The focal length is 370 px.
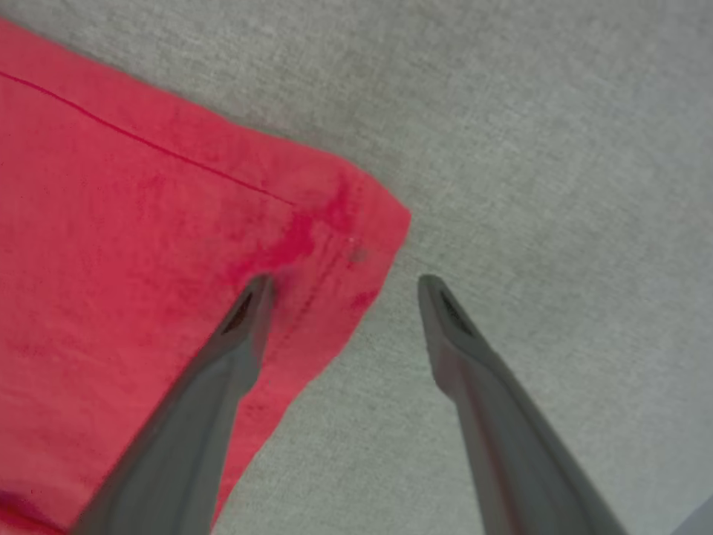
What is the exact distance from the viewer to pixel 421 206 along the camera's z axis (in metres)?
0.12

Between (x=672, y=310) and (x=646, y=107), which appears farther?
(x=672, y=310)

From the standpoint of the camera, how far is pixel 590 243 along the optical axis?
13.6cm

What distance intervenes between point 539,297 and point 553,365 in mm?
34

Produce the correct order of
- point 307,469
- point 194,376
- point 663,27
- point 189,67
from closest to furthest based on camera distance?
point 194,376 → point 189,67 → point 663,27 → point 307,469

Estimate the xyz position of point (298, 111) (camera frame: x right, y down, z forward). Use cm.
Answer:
(-1.7, -4.5, 10.3)

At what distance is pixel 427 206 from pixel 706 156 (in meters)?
0.11

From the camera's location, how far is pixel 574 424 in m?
0.17

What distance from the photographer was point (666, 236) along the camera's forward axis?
0.14 meters

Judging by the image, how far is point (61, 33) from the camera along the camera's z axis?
0.284 ft

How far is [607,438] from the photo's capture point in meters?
0.18

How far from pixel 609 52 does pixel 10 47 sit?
17.2 cm

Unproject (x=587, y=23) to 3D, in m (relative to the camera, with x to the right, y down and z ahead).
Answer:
(0.071, -0.075, 0.111)

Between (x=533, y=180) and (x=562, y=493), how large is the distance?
9.6 centimetres

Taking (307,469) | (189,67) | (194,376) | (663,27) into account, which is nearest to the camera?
(194,376)

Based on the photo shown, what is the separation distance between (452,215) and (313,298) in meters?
0.05

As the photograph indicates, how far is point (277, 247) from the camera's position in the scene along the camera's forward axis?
0.373ft

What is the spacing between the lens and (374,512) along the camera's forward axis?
0.565 ft

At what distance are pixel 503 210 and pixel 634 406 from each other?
126 mm

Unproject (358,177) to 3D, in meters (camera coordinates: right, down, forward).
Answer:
(0.000, -0.027, 0.109)

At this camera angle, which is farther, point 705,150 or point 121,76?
point 705,150

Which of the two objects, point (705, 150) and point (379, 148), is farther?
point (705, 150)

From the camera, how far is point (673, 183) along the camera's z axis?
0.14m
